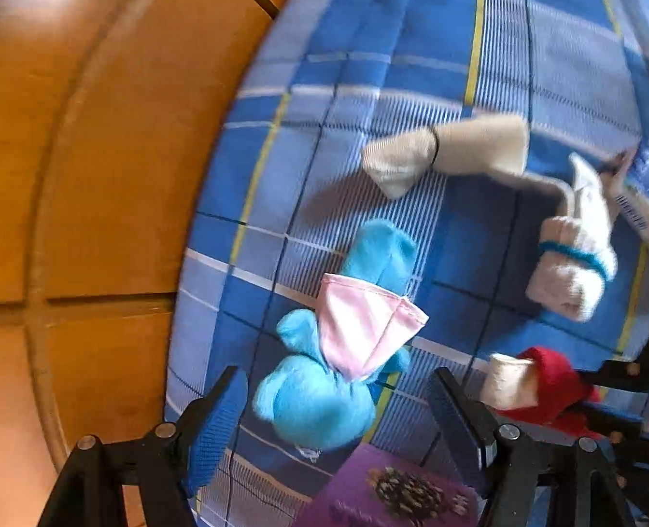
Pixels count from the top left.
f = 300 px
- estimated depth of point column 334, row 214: 21.0 cm
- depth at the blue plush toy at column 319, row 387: 14.8 cm
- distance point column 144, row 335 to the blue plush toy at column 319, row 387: 23.8 cm
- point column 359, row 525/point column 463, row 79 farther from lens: point column 463, row 79
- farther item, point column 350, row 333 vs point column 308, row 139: point column 308, row 139
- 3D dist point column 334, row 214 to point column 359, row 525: 19.6 cm
